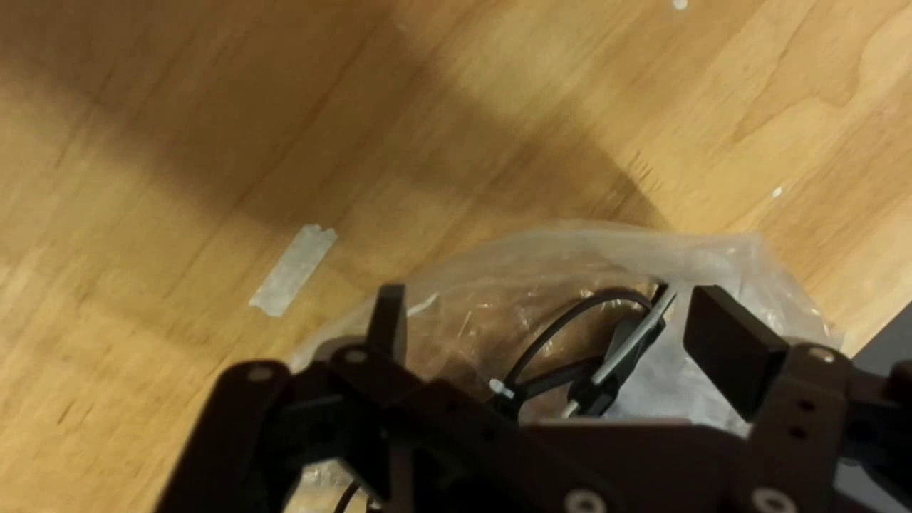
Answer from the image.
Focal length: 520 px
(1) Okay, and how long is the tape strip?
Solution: 1.6 inches
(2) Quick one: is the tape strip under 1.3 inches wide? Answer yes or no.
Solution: yes
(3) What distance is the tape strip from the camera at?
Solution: 8.0 inches
